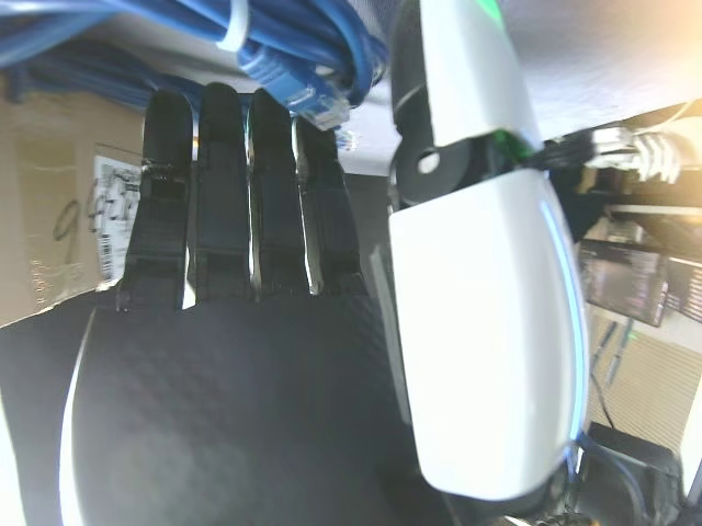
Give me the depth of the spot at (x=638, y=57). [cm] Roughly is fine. 12 cm
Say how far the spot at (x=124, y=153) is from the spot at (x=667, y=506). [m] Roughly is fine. 0.58 m
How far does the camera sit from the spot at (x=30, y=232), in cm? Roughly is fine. 17 cm
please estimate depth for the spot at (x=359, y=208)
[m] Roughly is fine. 0.72 m
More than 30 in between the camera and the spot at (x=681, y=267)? Yes
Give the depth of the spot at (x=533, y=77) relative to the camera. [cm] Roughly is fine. 15 cm
